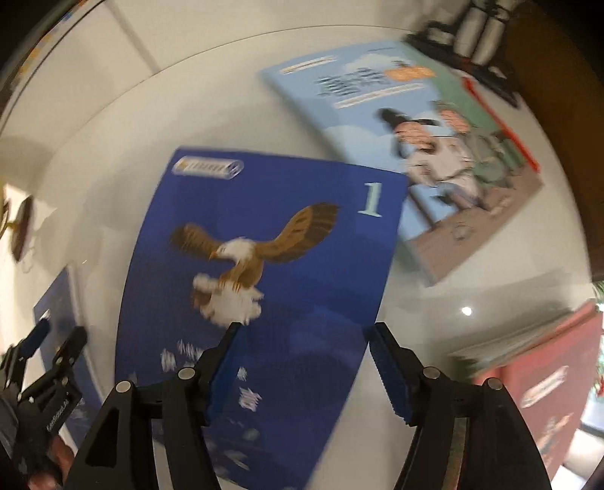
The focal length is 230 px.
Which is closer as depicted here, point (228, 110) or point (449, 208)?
point (449, 208)

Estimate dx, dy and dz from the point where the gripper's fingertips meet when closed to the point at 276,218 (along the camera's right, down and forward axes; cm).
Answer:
(-1.7, -6.4, 0.0)

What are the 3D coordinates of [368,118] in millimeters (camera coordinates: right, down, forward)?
(45, -103, 133)

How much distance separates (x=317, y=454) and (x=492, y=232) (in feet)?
0.595

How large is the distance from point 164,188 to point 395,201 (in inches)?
6.24

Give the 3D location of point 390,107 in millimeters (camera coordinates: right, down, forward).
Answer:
(64, -119, 134)

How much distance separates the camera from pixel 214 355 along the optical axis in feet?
0.276

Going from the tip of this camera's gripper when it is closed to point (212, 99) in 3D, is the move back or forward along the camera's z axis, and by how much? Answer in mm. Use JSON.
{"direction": "forward", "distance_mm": 31}

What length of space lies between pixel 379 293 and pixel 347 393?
0.190 ft

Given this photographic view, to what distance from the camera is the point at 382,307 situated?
0.125 meters

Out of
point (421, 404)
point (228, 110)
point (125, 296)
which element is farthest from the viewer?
point (228, 110)

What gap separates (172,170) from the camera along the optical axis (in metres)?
0.145

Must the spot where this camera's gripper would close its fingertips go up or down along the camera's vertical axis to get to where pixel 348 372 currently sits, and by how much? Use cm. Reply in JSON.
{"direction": "down", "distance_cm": 1.9}

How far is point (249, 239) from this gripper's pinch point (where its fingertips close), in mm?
61

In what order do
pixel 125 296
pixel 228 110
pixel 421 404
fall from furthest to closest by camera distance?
pixel 228 110
pixel 125 296
pixel 421 404

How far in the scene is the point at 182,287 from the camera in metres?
0.130

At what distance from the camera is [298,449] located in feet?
0.366

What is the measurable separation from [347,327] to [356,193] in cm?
7.4

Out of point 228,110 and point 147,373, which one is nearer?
point 147,373

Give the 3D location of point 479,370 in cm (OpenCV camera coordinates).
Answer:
(9.3, 5.5, 8.9)

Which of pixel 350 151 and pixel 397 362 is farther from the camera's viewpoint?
pixel 350 151

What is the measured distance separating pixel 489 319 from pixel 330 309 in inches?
4.36

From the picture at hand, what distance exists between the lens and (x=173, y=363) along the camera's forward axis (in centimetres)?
12.4

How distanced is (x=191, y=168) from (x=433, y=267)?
0.172 metres

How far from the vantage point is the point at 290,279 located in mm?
124

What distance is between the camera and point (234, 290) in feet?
0.414

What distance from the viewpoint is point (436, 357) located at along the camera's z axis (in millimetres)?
118
